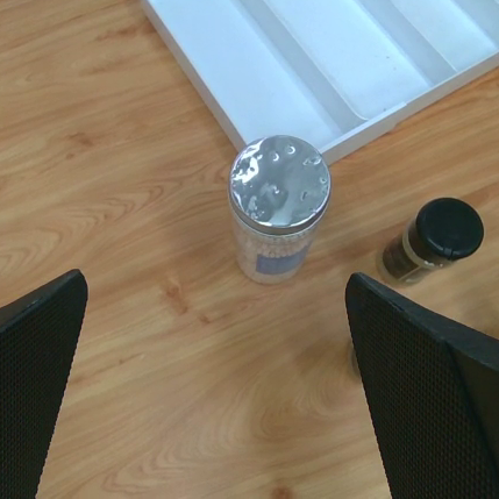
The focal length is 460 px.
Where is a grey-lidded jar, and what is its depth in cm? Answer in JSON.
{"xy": [278, 179], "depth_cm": 25.2}
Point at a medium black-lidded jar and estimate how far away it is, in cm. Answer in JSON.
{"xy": [447, 230], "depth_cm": 28.1}
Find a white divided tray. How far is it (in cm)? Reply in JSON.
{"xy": [320, 42], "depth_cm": 45.1}
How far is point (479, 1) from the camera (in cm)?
43.4
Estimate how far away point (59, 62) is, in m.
0.47
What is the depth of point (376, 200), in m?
0.40
